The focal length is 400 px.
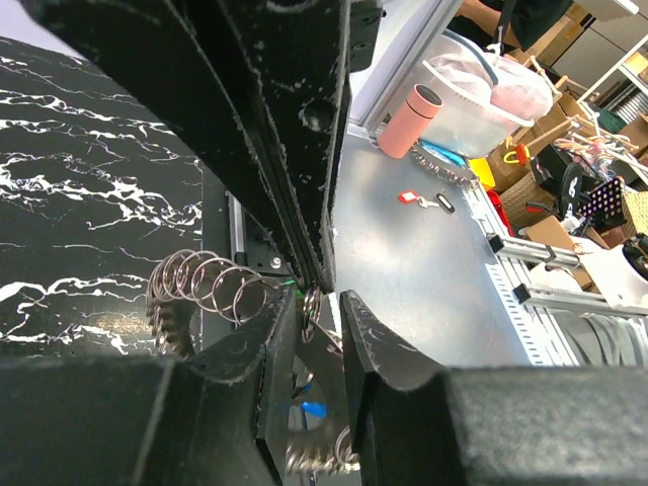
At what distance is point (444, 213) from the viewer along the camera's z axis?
766mm

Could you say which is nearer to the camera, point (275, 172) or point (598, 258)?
point (275, 172)

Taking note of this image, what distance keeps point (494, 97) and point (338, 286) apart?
0.593m

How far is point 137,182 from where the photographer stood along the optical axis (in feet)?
1.603

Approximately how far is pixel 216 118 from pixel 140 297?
0.367 metres

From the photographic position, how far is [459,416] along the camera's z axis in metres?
0.032

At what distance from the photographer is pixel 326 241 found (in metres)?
0.129

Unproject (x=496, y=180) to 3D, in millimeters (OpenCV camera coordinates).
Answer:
(1217, -469, 2794)

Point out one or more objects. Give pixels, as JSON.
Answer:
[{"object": "keyring", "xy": [311, 315]}]

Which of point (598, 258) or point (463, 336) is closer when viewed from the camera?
point (463, 336)

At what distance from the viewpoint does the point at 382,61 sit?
0.736 m

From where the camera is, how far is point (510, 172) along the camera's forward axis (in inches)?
106.31

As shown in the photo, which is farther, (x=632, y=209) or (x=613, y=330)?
(x=632, y=209)

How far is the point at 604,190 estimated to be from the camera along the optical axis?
248.6 cm

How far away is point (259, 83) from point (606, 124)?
4.569 metres

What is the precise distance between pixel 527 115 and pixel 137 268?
86.4 centimetres

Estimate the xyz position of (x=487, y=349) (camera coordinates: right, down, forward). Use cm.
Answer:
(24.4, 15.5, 59.0)

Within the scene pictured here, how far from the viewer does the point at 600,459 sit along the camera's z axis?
0.030 meters
